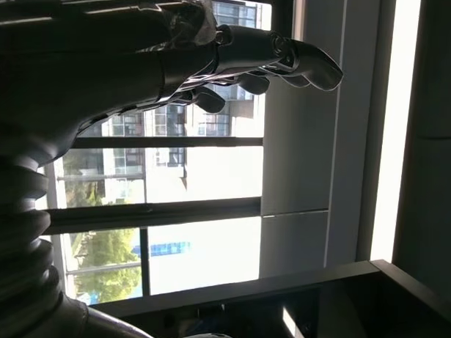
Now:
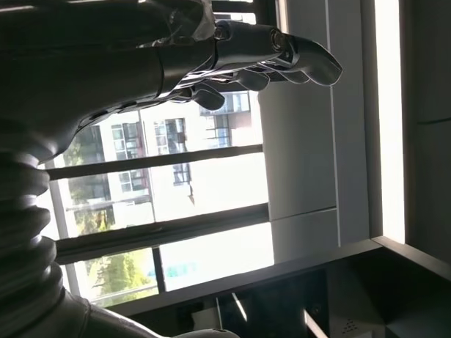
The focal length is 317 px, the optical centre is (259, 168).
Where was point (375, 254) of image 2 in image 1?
[372, 278]
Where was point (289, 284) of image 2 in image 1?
[282, 300]
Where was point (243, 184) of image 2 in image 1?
[239, 175]
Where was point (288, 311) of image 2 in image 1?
[278, 325]
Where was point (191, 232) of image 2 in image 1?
[180, 216]
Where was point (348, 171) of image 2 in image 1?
[345, 175]
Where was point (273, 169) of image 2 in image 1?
[270, 165]
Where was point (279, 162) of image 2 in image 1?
[276, 159]
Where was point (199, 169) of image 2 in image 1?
[195, 155]
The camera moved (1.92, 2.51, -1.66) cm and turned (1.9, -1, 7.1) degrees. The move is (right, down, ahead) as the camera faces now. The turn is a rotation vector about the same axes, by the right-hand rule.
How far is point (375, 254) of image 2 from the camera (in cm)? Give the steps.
Match in image 1: (372, 278)
Lens distortion: small
Corrected for the turn = (372, 278) rotated by (-1.9, 1, -7.1) degrees = (393, 275)
Disparity in y = 275 − 254 = 21 px
Pixels from centre = 275 − 168 = 107 px
Depth = (focal length × move down − pixels from centre × move ahead) ÷ disparity = (317 × 2.51 − 107 × (-1.66)) ÷ 21 = (795.67 − (-177.62)) ÷ 21 = 973.29 ÷ 21 = 46.3 cm
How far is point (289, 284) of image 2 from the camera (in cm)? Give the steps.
Match in image 1: (282, 300)
Lens distortion: small
Corrected for the turn = (282, 300) rotated by (-1.9, 1, -7.1) degrees = (305, 308)
Disparity in y = 308 − 284 = 24 px
Pixels from centre = 308 − 168 = 140 px
Depth = (focal length × move down − pixels from centre × move ahead) ÷ disparity = (317 × 2.51 − 140 × (-1.66)) ÷ 24 = (795.67 − (-232.4)) ÷ 24 = 1028.07 ÷ 24 = 42.8 cm
